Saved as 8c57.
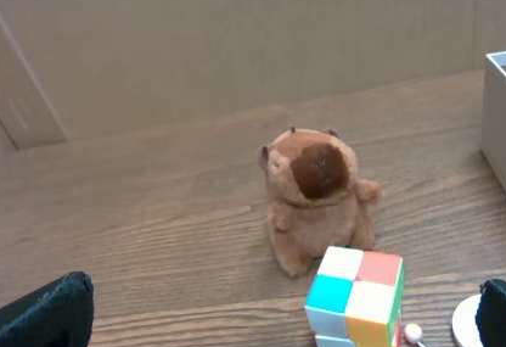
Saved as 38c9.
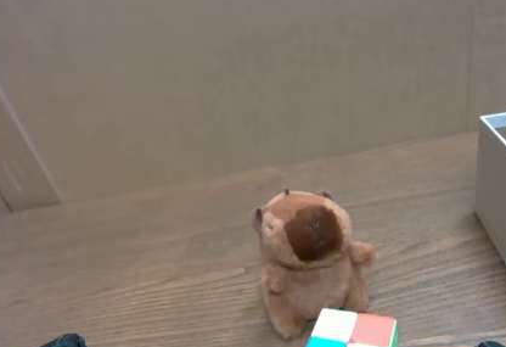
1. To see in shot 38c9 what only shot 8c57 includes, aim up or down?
down
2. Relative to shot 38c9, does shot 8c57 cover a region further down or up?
down
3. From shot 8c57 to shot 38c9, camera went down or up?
up
